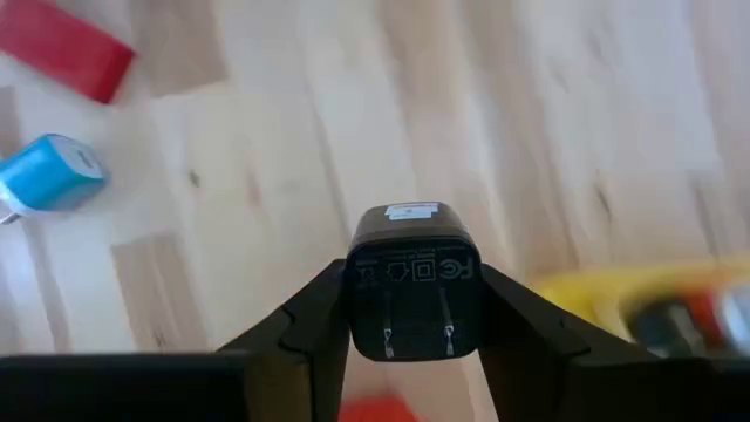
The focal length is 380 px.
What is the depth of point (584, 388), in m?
0.055
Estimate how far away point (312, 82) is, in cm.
21.5
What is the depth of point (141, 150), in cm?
21.4
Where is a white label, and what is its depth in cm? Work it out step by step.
Location: (402, 211)
Edge pixels: (386, 212), (437, 210)
Apparent size = √((437 − 386)² + (212 − 210)²) = 51 px
Actual size ≈ 1.5 cm
Distance from the camera = focal length × actual size ÷ apparent size = 380 × 1.5 ÷ 51 = 11.2 cm
